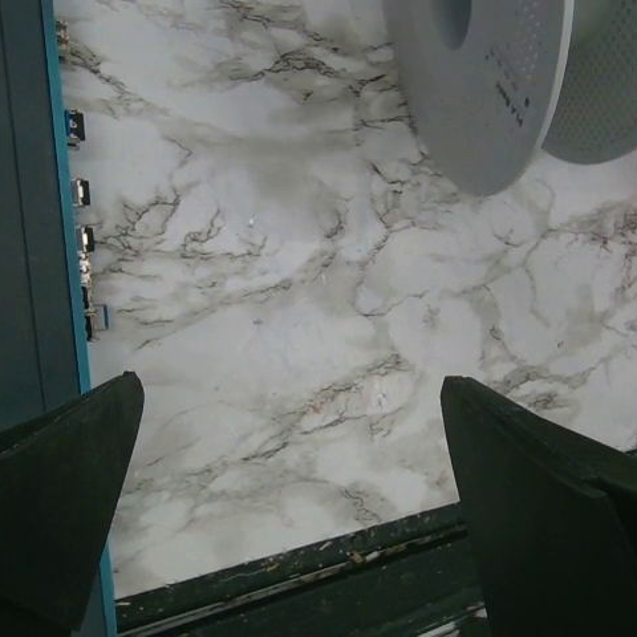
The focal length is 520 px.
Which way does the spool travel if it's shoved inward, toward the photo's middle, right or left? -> left
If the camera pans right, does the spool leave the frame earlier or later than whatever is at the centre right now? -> later
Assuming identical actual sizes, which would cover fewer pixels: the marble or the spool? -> the marble
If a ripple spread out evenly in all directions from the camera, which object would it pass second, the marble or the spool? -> the marble
